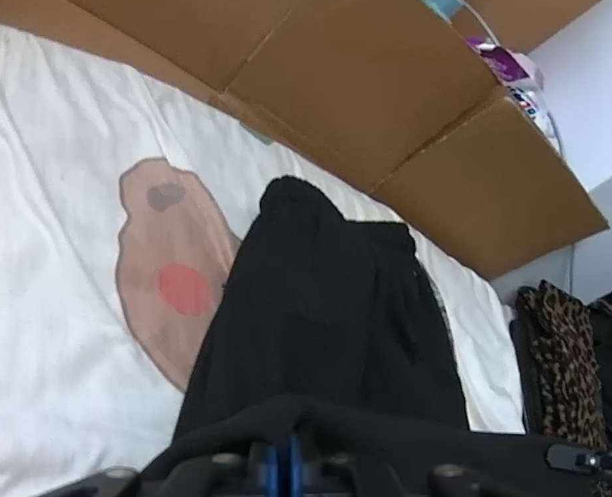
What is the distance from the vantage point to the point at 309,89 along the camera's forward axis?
20.26 inches

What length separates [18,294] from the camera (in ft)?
0.723

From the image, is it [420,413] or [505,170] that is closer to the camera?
[420,413]

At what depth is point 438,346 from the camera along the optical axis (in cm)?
40.3

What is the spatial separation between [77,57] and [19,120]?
0.100 metres

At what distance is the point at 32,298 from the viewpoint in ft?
0.737

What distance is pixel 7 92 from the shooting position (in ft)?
0.925

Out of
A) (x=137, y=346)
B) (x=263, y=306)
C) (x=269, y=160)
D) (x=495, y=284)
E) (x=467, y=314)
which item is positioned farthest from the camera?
(x=495, y=284)

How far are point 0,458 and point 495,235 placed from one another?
56.2 centimetres

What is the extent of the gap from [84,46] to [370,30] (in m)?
0.282

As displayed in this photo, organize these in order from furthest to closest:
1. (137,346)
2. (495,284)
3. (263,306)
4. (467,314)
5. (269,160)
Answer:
(495,284) → (467,314) → (269,160) → (263,306) → (137,346)

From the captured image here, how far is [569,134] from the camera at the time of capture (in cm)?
60.0

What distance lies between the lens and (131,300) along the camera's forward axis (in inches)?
10.55

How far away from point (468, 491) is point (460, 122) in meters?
0.477

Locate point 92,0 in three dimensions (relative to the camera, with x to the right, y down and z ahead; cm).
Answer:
(-22.2, -27.7, 44.3)

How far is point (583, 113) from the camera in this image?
59.2 centimetres

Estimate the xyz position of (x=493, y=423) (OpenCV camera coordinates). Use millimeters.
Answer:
(192, 171, 445)

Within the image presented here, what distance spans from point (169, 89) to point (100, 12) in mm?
159

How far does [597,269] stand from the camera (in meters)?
0.642

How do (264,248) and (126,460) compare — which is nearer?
(126,460)

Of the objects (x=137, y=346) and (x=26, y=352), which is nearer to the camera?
(x=26, y=352)

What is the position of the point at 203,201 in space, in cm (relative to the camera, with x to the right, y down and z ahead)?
(-7.5, -3.6, 35.7)

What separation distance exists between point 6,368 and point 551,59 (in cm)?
80.9
